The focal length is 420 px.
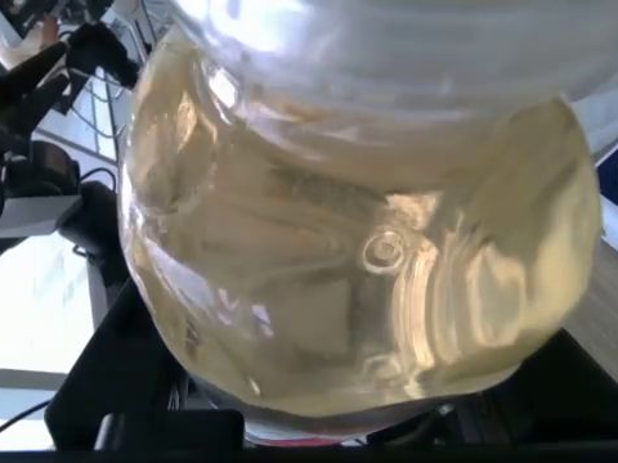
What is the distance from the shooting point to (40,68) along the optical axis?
0.43m

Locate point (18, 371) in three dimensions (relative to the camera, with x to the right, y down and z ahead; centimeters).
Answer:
(-114.6, 55.4, 155.4)

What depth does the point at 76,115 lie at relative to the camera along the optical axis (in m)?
2.82

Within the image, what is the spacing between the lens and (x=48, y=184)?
44.7 centimetres

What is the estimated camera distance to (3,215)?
42.2 cm

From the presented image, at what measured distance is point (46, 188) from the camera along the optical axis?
1.468 feet

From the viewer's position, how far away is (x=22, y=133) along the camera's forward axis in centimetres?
41.1

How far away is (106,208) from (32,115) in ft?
0.45

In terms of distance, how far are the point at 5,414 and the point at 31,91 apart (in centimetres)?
159.3

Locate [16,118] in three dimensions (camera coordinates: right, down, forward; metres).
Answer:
(-0.301, -0.116, 0.404)

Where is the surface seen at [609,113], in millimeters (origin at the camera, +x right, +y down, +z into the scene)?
(229, -90, 343)

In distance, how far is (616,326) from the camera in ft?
1.07

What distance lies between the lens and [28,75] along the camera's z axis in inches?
16.71

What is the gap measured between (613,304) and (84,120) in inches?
127.09

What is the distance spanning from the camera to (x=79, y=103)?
2886mm
